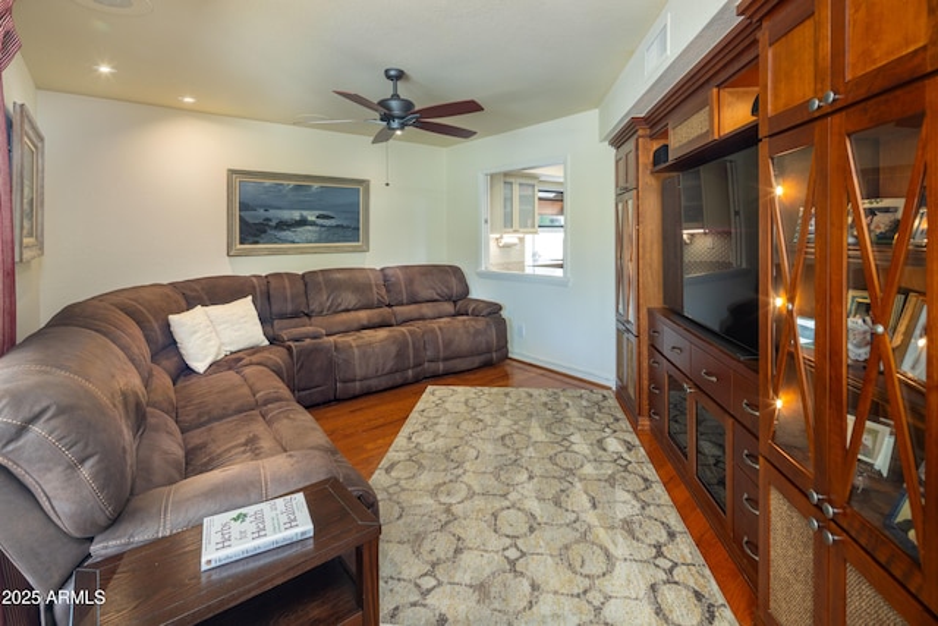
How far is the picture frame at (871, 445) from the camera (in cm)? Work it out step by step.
Endpoints: (848, 414), (885, 473)
Physical span ≈ 16.0 cm
Apparent span = √((885 − 848)² + (473 − 414)²) = 70 px
Focal length ≈ 470 px
Depth = focal length × physical span / apparent span = 470 × 16.0 / 70 = 107.4 cm
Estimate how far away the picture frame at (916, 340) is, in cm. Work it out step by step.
Endpoints: (922, 305), (920, 381)
Physical span ≈ 15.3 cm
Apparent span = √((922 − 920)² + (381 − 305)²) = 76 px
Depth = focal length × physical span / apparent span = 470 × 15.3 / 76 = 94.6 cm
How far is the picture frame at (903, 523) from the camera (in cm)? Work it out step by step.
Endpoints: (902, 491), (913, 556)
Physical span ≈ 13.8 cm
Apparent span = √((913 − 902)² + (556 − 491)²) = 66 px
Depth = focal length × physical span / apparent span = 470 × 13.8 / 66 = 98.3 cm
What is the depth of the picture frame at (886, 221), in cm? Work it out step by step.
Endpoints: (883, 198), (883, 244)
Physical span ≈ 10.2 cm
Apparent span = 244 − 198 = 46 px
Depth = focal length × physical span / apparent span = 470 × 10.2 / 46 = 104.2 cm
